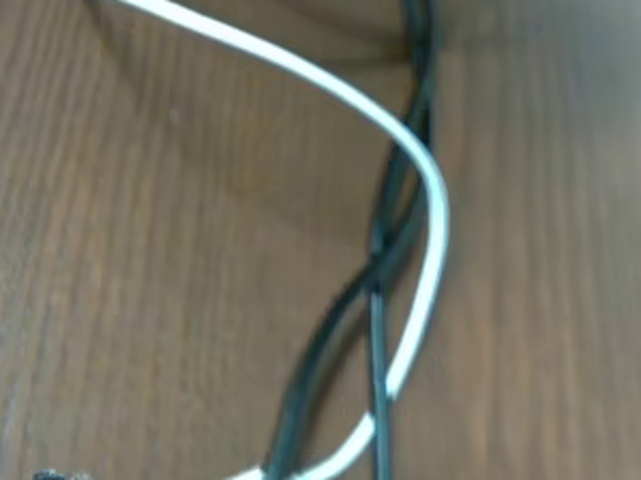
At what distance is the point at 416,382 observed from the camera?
0.619ft

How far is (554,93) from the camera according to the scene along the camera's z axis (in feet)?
0.903

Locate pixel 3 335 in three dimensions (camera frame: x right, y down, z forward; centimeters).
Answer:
(-6.4, 2.0, 14.5)

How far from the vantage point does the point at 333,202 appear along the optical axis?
0.200 meters

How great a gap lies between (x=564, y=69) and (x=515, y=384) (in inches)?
5.75

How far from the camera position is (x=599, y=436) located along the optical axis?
0.213 meters

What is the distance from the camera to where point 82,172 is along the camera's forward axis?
0.168m

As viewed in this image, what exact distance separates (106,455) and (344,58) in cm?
14.0

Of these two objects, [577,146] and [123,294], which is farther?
[577,146]

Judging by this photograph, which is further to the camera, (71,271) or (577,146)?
(577,146)

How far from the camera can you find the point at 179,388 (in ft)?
0.516

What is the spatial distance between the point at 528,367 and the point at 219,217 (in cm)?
10.5

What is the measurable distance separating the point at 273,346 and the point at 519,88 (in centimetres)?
15.3

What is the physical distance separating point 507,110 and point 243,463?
0.539 feet

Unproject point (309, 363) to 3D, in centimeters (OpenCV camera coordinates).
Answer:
(-0.2, 3.1, 17.5)

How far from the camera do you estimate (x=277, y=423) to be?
16.5 centimetres

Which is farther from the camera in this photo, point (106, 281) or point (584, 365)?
point (584, 365)

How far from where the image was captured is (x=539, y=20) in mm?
291

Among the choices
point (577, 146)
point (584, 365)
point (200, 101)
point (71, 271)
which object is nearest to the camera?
point (71, 271)

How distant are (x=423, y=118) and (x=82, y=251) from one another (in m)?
0.121

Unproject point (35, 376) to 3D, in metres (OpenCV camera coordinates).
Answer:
(-0.058, 0.028, 0.145)

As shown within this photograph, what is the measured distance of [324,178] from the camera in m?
0.202

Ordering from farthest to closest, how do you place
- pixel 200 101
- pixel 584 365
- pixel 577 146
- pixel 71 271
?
pixel 577 146
pixel 584 365
pixel 200 101
pixel 71 271
